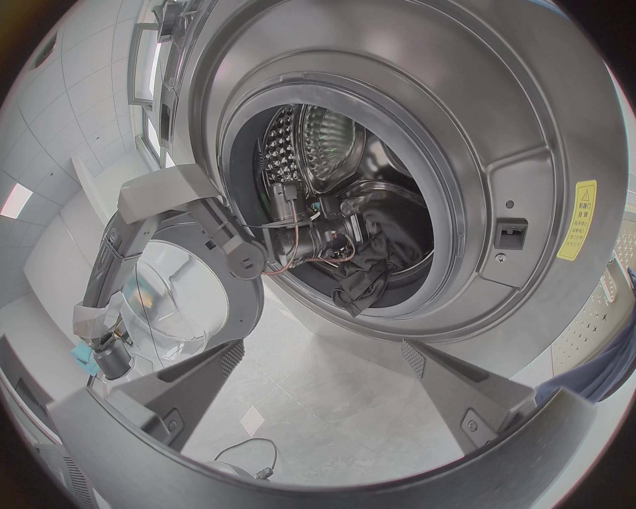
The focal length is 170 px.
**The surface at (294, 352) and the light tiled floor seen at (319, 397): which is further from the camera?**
the surface at (294, 352)

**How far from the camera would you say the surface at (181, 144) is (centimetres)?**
21.8 cm

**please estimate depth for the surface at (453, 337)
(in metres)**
0.166 m

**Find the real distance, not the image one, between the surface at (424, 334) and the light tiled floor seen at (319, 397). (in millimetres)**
422 mm

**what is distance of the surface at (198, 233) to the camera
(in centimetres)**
28.5 cm

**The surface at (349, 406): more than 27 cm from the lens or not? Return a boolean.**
true

